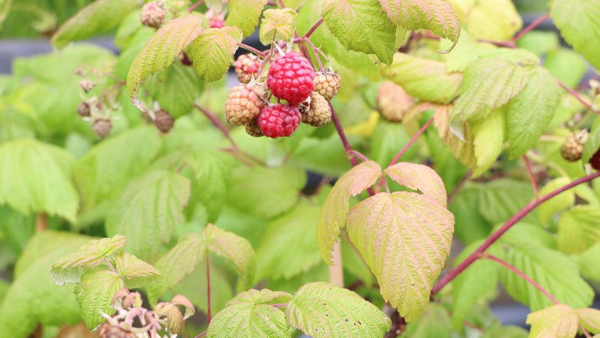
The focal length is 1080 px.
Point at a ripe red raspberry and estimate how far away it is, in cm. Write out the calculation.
Position in the image: (291, 78)
Endpoints: (283, 55), (299, 103)
Size in pixels = √((299 - 283)² + (103 - 55)²) = 51 px
True size ≈ 2.0 cm
Depth = focal length · true size / size in pixels = 1080 · 2.0 / 51 = 42.4 cm
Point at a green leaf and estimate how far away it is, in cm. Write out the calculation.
Position in the image: (403, 245)
Endpoints: (391, 194), (419, 314)
Size in pixels = √((419 - 391)² + (314 - 194)²) = 123 px
True size ≈ 5.3 cm
Depth = focal length · true size / size in pixels = 1080 · 5.3 / 123 = 46.5 cm
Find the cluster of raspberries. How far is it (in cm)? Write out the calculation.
Position in the image: (284, 88)
Endpoints: (225, 103), (340, 85)
Size in pixels = √((340 - 225)² + (103 - 85)²) = 116 px
True size ≈ 4.9 cm
Depth = focal length · true size / size in pixels = 1080 · 4.9 / 116 = 45.6 cm
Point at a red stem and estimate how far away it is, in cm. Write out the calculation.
Position in the image: (521, 275)
Endpoints: (482, 254), (560, 302)
Size in pixels = √((560 - 482)² + (302 - 254)²) = 92 px
True size ≈ 4.7 cm
Depth = focal length · true size / size in pixels = 1080 · 4.7 / 92 = 55.2 cm
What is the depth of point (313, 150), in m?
0.696
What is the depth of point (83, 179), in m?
0.699
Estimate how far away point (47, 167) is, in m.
0.691
